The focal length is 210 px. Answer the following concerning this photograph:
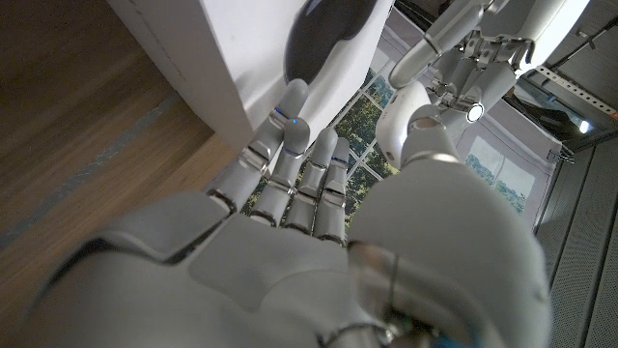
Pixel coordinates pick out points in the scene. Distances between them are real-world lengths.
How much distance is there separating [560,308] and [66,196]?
6.397 feet

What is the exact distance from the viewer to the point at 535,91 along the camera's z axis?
1571 mm

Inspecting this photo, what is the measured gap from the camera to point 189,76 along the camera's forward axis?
0.204 m

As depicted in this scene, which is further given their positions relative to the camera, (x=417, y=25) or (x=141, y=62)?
(x=417, y=25)

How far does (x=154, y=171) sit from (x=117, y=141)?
0.093 m

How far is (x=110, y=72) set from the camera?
0.828ft

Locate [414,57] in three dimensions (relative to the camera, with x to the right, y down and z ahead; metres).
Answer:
(0.067, -0.075, 0.141)

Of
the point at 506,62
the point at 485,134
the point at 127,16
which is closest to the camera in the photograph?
the point at 506,62

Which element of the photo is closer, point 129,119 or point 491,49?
point 491,49

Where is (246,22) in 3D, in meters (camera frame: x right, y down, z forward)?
(-0.037, -0.082, 0.120)

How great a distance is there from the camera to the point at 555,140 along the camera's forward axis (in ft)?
2.658

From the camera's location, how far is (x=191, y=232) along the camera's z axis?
0.065 meters

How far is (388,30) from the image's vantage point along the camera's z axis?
2.689 feet

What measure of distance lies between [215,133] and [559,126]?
2.389 m

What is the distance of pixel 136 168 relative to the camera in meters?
0.358

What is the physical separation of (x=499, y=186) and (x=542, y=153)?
25.3 centimetres

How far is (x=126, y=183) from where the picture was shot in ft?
1.177

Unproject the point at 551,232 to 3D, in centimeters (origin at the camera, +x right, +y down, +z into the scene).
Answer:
(157.9, 31.0, 141.7)

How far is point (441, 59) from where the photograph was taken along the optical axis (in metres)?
0.219

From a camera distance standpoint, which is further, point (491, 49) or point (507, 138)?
point (507, 138)

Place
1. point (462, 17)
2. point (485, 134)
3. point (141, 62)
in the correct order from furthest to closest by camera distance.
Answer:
point (485, 134) → point (141, 62) → point (462, 17)

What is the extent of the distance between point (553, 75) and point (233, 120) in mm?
2123

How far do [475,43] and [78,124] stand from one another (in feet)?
1.415
